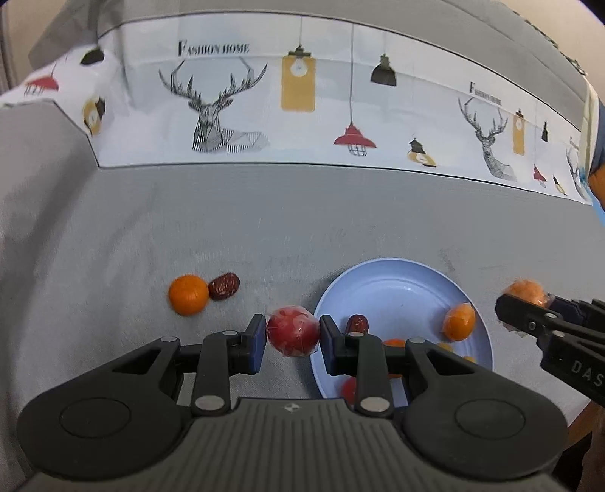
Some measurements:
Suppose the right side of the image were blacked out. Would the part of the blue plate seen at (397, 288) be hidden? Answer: Yes.
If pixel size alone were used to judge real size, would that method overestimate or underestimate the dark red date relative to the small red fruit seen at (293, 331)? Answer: Underestimate.
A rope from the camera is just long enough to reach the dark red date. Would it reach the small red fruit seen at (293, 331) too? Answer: Yes.
